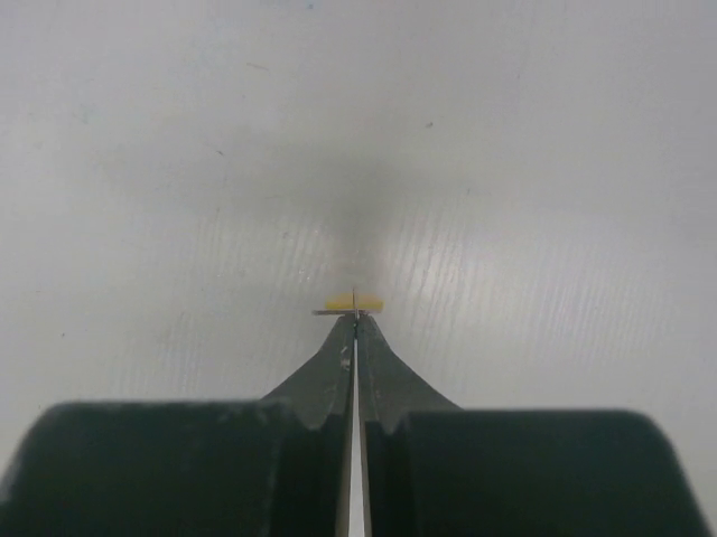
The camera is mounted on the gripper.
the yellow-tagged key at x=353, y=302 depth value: 21.0 centimeters
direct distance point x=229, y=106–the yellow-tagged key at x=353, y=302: 11.0 centimeters
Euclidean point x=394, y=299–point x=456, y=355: 4.1 centimeters
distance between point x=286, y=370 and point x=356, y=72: 14.6 centimeters
